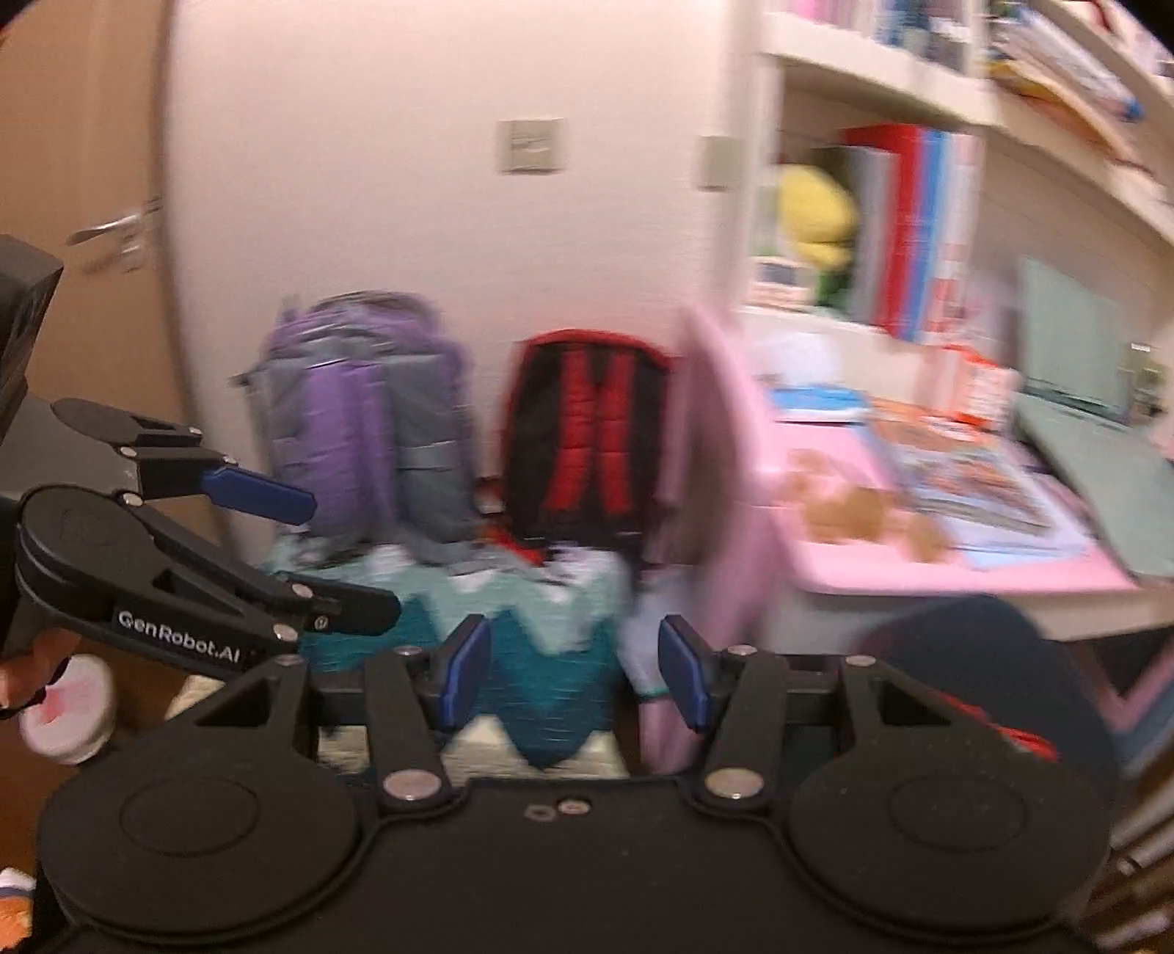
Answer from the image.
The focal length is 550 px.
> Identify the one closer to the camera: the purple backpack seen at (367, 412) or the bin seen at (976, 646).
The bin is nearer.
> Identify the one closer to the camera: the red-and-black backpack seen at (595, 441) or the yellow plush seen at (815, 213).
The yellow plush is nearer.
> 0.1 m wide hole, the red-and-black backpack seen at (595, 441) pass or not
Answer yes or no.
No.
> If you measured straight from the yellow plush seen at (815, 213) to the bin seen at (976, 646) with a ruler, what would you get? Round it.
Approximately 52 cm.
